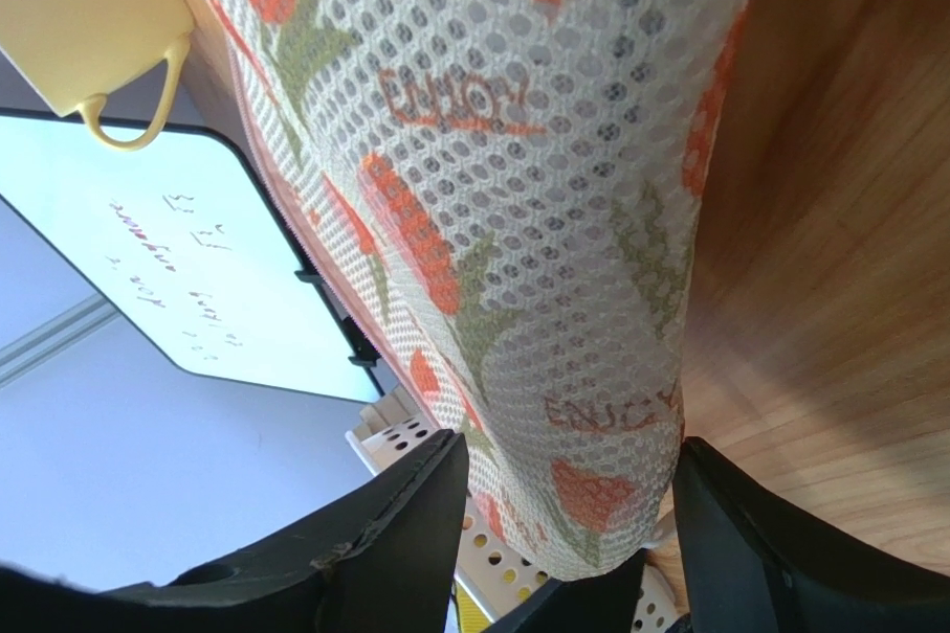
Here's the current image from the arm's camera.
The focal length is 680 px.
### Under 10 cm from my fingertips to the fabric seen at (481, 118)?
Yes.

